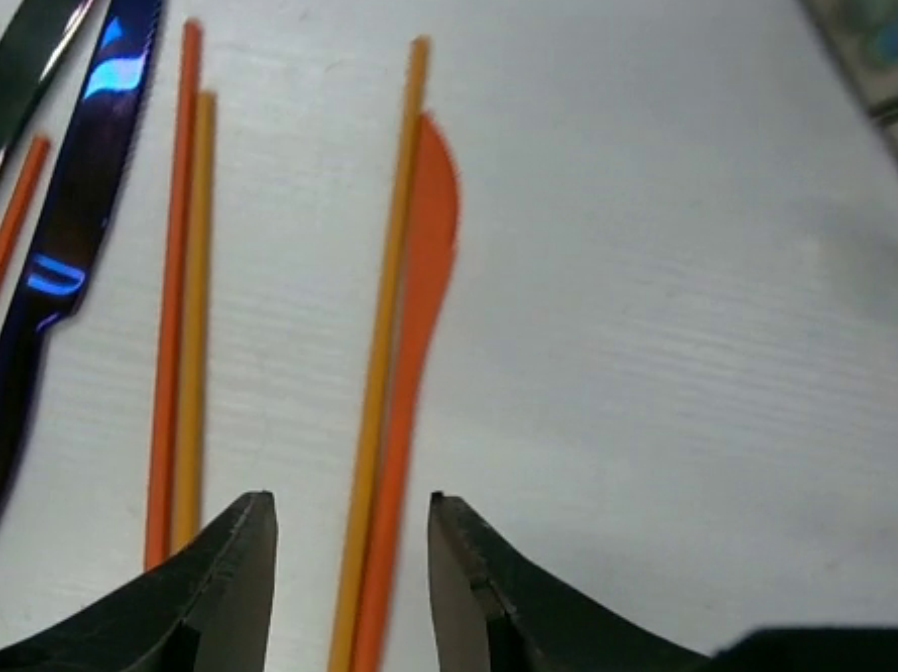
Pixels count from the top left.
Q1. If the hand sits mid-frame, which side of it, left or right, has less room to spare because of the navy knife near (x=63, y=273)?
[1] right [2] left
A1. 2

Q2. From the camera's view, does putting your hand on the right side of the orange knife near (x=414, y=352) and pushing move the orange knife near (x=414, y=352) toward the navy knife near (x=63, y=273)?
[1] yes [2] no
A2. 1

